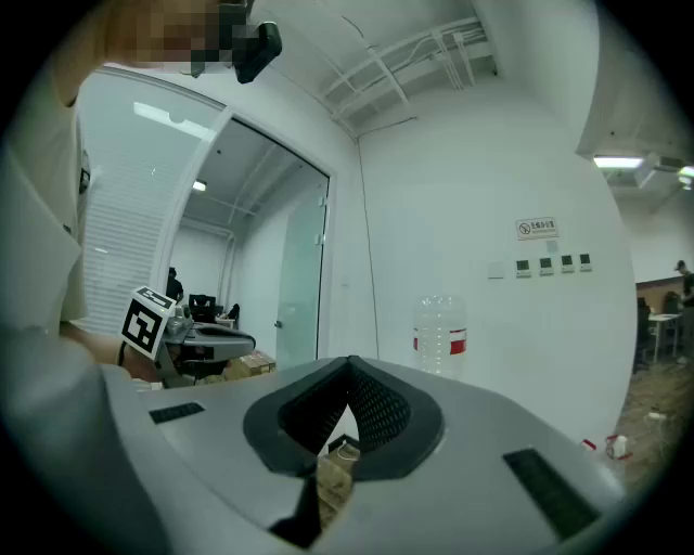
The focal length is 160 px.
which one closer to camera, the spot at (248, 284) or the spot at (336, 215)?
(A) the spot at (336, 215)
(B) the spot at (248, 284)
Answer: A
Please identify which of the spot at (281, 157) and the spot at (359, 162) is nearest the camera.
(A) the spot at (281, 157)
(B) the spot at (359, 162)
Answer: B
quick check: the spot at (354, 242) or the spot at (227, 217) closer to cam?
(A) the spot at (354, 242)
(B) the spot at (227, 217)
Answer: A
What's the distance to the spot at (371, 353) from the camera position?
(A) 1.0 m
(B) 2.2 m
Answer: A
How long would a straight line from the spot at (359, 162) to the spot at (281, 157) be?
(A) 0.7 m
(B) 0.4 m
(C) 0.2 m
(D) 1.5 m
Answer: D
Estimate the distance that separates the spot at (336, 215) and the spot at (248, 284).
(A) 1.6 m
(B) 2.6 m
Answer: B
